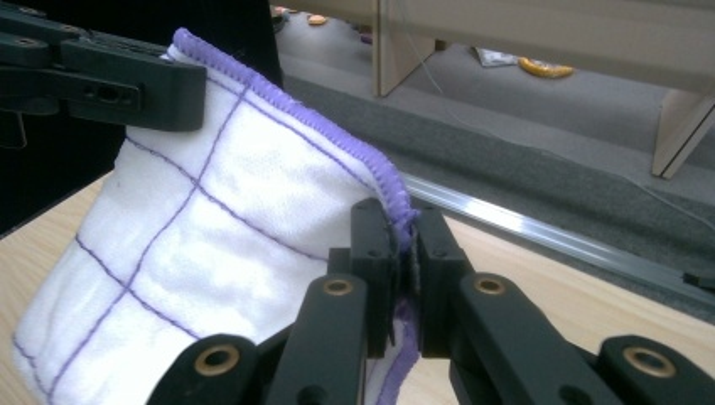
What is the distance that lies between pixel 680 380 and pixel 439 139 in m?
1.53

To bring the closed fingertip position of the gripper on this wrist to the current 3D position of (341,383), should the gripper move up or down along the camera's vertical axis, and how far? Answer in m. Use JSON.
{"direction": "down", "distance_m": 0.017}

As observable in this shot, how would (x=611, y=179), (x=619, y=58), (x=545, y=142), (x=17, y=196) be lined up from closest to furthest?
1. (x=17, y=196)
2. (x=619, y=58)
3. (x=611, y=179)
4. (x=545, y=142)

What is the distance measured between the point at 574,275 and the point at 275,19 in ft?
8.56

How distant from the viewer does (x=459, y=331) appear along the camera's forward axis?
72mm

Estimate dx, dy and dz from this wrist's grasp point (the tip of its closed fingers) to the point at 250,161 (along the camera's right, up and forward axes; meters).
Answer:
(-0.045, 0.021, 0.013)

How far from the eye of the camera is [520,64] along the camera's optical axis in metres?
1.88

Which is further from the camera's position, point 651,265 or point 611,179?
point 611,179

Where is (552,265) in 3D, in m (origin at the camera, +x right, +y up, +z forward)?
(0.201, -0.065, 0.376)

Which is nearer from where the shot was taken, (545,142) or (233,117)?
(233,117)

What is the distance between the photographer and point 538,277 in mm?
368

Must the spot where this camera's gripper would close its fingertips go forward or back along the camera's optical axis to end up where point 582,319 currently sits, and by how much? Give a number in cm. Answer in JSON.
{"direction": "forward", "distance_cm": 22.3}

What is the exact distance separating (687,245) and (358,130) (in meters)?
1.20

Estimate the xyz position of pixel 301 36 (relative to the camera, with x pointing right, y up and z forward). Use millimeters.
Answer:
(-352, 1050, 2311)

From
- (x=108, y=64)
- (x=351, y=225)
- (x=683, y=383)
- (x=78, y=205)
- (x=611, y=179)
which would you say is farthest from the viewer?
(x=611, y=179)

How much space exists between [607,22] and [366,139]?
2.955 feet

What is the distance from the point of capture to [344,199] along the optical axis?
0.363 feet

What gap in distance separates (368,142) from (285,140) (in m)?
1.44

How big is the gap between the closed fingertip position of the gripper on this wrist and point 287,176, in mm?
36

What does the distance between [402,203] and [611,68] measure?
4.672ft

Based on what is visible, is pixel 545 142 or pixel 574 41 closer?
pixel 574 41

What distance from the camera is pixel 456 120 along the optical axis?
159.8 cm

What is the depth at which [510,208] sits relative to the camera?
125.0cm

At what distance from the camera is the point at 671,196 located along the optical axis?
1243 mm

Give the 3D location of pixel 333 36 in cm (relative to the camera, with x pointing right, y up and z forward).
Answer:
(-14.8, 103.7, 228.5)

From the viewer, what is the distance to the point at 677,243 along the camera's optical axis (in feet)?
3.65

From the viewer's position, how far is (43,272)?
40.0cm
